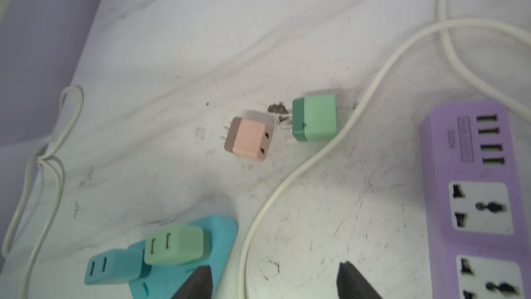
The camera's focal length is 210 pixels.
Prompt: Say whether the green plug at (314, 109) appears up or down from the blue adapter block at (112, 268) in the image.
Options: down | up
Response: up

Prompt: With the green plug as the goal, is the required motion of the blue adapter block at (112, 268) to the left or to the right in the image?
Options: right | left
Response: right

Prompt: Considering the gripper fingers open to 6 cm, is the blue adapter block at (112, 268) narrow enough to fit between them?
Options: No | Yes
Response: Yes

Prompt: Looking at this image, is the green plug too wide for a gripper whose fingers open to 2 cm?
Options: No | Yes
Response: Yes

